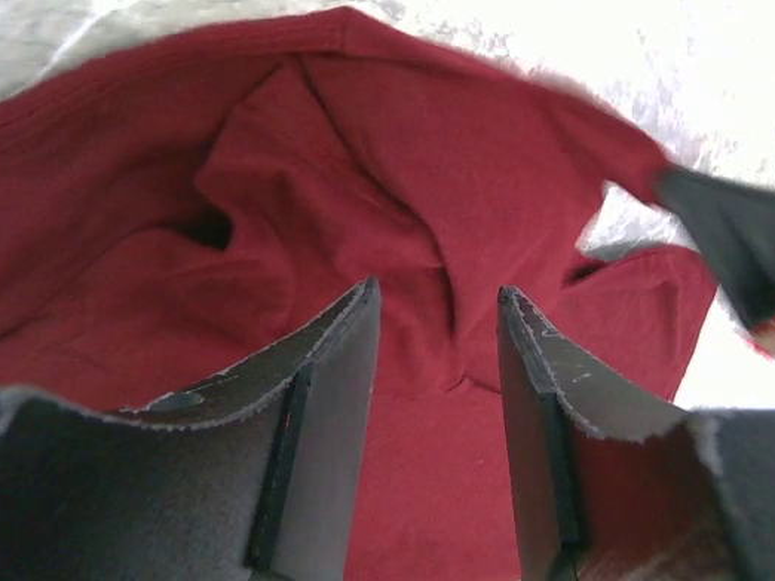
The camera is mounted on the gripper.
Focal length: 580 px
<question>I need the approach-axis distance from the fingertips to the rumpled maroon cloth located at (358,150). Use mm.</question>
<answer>98 mm.</answer>
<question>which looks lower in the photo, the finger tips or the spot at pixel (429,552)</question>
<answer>The spot at pixel (429,552).</answer>
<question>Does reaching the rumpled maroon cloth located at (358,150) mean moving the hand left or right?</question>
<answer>Left.</answer>
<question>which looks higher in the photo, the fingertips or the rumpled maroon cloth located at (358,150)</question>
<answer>The rumpled maroon cloth located at (358,150).</answer>
